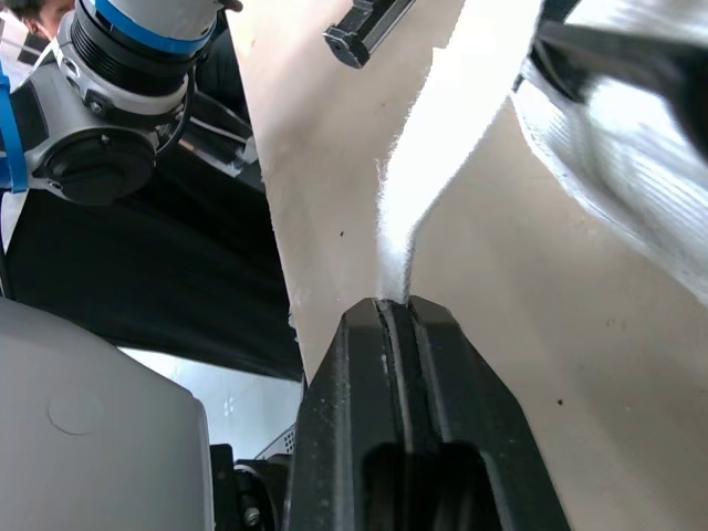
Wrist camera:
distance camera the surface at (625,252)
It's roughly 0.094 m from the lens.
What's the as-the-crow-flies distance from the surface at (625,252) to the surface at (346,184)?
Estimated: 0.116 m.
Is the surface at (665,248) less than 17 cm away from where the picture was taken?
Yes
